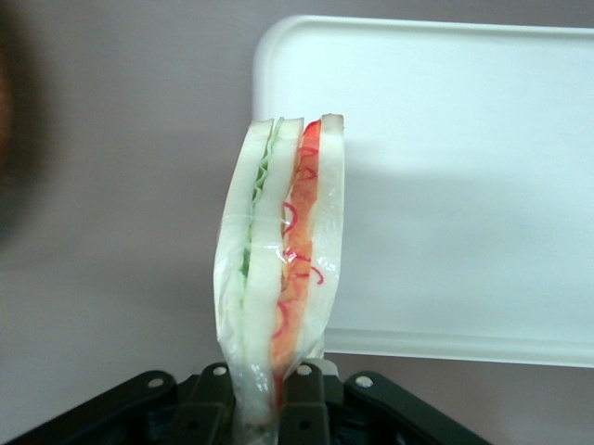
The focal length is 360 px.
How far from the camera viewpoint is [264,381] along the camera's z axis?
0.368 ft

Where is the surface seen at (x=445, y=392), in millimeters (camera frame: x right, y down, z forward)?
(142, 160, 346)

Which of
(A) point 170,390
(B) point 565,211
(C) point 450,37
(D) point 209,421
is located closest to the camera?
(D) point 209,421

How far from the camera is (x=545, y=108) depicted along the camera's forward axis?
0.258 meters

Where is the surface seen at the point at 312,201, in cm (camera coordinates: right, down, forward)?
(0.5, -1.0, 13.4)

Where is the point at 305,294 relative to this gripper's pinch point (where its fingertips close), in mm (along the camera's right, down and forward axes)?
(14, -30, -43)

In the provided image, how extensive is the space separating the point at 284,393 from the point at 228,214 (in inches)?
2.53

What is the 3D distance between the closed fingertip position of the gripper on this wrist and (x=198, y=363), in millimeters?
217

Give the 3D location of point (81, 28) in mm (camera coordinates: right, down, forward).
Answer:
(-154, -140, 252)

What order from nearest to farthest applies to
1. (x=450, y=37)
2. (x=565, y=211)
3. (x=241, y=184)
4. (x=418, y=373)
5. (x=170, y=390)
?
(x=170, y=390), (x=241, y=184), (x=450, y=37), (x=565, y=211), (x=418, y=373)

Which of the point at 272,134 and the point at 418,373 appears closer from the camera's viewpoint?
the point at 272,134

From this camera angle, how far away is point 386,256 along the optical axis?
0.988ft

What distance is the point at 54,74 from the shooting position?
26.2cm

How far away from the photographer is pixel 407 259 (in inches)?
11.86

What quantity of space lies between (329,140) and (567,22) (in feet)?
0.694

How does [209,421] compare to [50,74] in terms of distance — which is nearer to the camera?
[209,421]

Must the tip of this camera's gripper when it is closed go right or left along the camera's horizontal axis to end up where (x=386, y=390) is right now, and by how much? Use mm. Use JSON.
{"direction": "right", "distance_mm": 38}

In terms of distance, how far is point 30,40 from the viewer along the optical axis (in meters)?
0.255

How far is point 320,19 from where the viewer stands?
0.243 m

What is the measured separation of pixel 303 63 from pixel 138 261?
0.697ft

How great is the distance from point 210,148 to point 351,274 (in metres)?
0.155

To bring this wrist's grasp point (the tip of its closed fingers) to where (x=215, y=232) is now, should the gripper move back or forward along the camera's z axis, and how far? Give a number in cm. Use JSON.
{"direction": "forward", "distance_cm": 13.7}

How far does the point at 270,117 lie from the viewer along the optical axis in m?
0.266

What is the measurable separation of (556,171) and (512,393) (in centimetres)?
21.5

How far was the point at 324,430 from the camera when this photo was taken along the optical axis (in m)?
0.084

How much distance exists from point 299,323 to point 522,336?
11.53 inches

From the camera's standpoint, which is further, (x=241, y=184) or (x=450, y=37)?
(x=450, y=37)
